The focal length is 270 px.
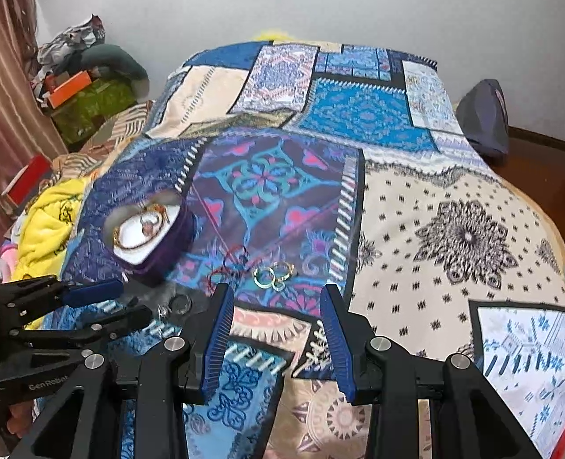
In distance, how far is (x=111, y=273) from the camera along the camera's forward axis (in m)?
0.247

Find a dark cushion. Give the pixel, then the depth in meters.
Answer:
[483, 118], 0.980 meters

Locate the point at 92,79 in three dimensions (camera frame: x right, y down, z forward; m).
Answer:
(-1.109, -0.878, 1.126)

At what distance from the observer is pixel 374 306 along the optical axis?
19.3 centimetres

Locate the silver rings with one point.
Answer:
(178, 305)

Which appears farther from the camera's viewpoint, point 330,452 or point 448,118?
point 448,118

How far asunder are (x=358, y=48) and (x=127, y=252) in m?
0.762

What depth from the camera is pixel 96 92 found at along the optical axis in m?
1.192

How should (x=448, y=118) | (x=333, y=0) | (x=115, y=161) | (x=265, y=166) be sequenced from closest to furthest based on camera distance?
(x=265, y=166)
(x=115, y=161)
(x=448, y=118)
(x=333, y=0)

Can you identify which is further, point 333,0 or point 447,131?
point 333,0

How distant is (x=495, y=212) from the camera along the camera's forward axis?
0.681 feet

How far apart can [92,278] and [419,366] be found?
0.301m

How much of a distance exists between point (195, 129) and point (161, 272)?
14.90 inches

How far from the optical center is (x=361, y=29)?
105.1cm

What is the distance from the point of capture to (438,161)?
32.9 cm

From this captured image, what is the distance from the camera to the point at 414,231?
23.5 centimetres

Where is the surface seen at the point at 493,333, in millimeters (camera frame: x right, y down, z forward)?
(134, 66, 125)

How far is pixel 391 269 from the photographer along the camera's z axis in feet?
0.701

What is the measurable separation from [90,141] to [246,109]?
3.012 ft

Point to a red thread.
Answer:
[234,262]
